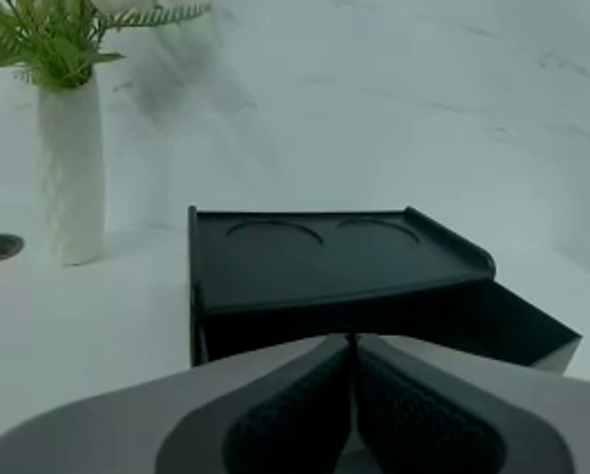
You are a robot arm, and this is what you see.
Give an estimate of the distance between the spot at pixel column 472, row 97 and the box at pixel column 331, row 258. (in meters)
The 3D distance between the spot at pixel column 472, row 97 and the box at pixel column 331, row 258 comes to 0.287 meters.
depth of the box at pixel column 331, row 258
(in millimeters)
In camera coordinates, the box at pixel column 331, row 258 has a depth of 250 millimeters.
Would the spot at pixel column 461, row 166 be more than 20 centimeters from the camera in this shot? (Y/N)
Y
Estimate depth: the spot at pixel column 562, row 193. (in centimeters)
The spot at pixel column 562, row 193 has a depth from the camera of 41.3 centimeters.
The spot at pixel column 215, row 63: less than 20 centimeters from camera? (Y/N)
N
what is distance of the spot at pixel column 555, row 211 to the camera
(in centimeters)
In camera coordinates, the spot at pixel column 555, row 211 has a depth of 42.4 centimeters.
